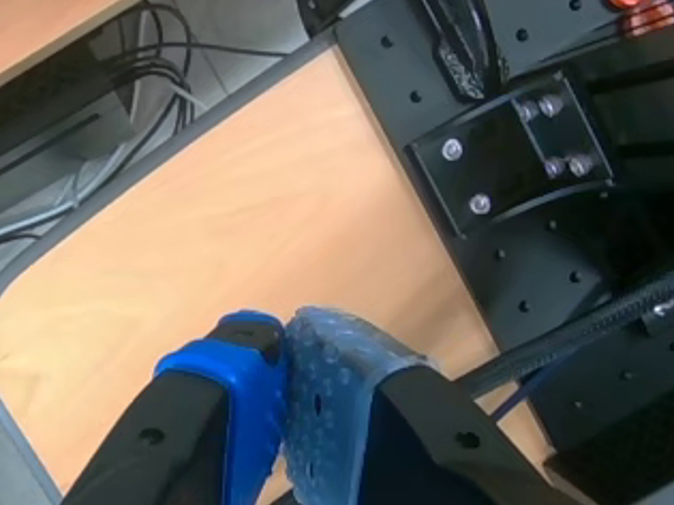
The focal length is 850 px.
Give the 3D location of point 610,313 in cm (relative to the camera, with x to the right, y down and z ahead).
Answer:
(12.1, 2.8, 39.6)

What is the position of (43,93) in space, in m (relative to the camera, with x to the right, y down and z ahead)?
(-0.201, -0.110, 0.563)

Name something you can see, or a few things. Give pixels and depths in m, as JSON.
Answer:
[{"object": "wooden desk", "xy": [159, 279], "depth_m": 0.423}]

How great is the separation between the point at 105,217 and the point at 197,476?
34.4cm

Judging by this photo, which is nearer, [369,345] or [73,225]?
[369,345]

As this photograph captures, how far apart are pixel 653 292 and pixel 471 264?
0.090 metres

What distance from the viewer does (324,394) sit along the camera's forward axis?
0.116 meters

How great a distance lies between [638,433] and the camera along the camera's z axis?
45.0 cm

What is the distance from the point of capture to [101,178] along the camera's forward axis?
1.114 meters

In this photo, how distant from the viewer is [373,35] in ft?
1.405

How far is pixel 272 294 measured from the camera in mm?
435

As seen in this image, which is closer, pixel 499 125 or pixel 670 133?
pixel 670 133

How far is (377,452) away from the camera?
10.3cm

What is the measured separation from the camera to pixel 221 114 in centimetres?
42.6

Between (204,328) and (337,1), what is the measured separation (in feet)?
0.735

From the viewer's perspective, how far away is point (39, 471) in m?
0.416

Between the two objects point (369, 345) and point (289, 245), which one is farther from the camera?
point (289, 245)

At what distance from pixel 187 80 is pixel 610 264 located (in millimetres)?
768
